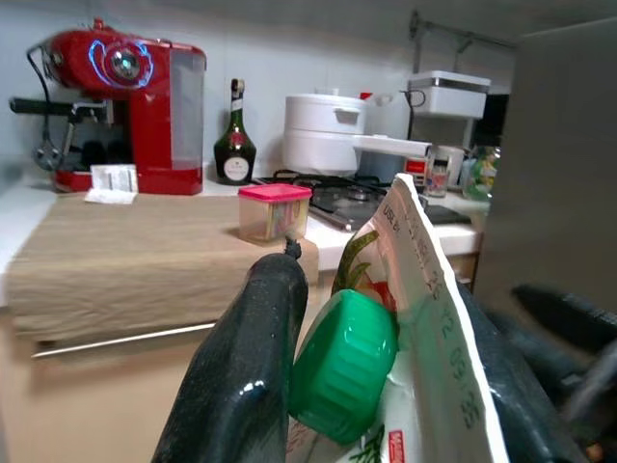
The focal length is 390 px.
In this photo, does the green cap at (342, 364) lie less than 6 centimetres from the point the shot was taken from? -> No
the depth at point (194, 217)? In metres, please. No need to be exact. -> 0.60 metres
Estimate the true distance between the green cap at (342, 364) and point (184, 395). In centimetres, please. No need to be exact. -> 3 centimetres
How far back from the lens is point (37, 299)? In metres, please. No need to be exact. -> 0.38 metres
